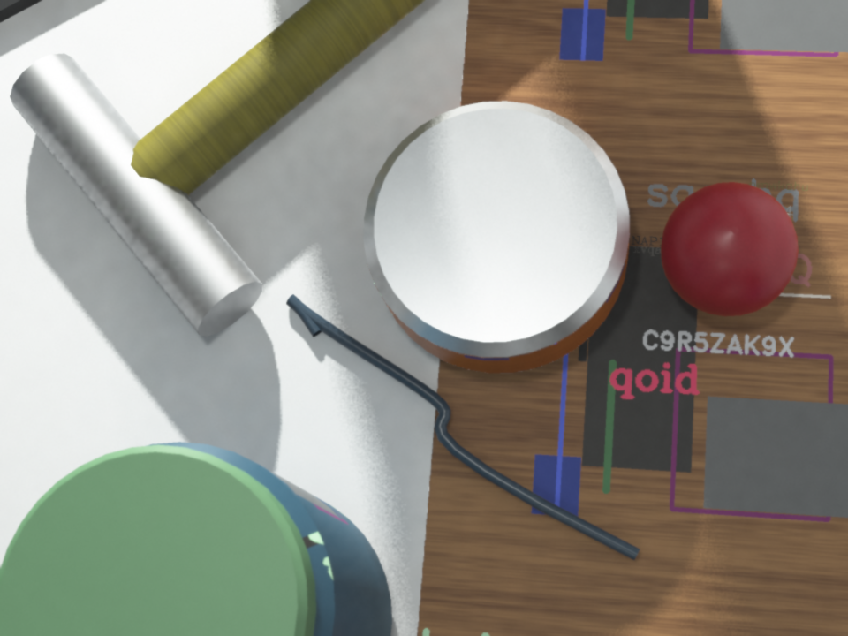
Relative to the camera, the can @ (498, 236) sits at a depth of 455 mm.
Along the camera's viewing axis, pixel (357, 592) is 396 mm out.
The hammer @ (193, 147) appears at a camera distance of 486 mm.
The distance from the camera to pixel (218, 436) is 486 mm.
